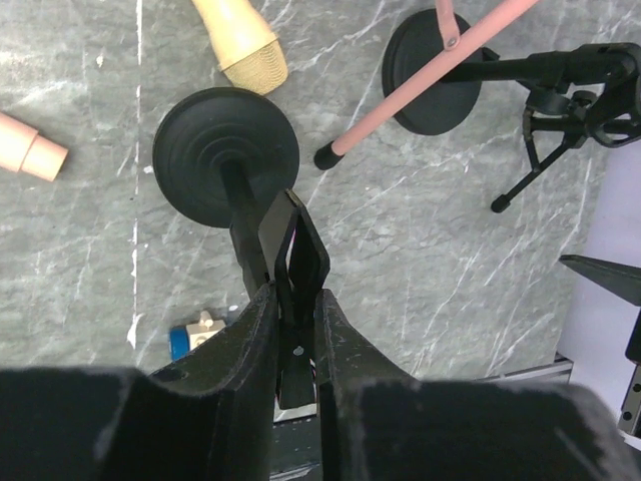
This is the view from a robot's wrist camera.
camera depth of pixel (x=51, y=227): 0.315 m
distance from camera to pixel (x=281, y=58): 0.318 m
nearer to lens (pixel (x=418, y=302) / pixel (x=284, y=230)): pixel (x=284, y=230)
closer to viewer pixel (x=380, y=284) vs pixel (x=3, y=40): pixel (x=3, y=40)
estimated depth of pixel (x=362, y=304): 0.465 m
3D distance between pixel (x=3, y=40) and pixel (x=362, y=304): 0.370 m
